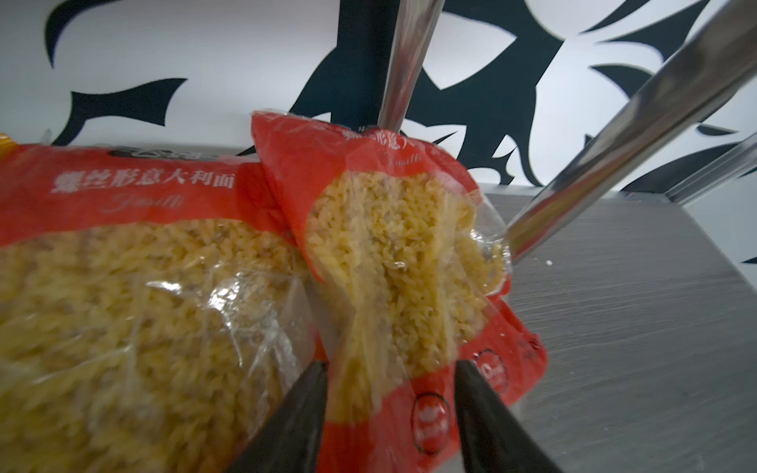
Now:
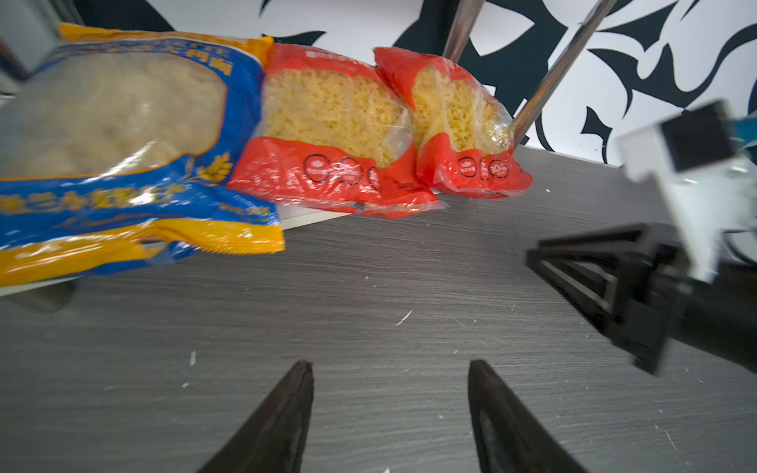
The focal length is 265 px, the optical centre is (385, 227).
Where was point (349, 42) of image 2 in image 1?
[233, 88]
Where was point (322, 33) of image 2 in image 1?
[180, 82]
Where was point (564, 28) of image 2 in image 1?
[559, 42]
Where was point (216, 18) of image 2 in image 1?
out of view
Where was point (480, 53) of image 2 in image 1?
[441, 86]
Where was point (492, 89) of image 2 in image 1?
[460, 130]
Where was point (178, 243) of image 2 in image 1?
out of view
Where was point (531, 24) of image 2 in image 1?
[512, 39]
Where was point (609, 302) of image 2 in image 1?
out of view
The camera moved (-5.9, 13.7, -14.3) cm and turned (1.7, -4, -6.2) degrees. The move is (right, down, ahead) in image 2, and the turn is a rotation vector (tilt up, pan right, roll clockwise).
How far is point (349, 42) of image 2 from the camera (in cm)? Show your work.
Same point in image 1: (233, 88)
Lens distortion: small, but non-square pixels can throw off triangulation
Estimated depth: about 41.2 cm
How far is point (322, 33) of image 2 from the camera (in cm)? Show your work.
Same point in image 1: (180, 82)
Lens distortion: small, but non-square pixels can throw off triangulation
Estimated depth: about 39.9 cm
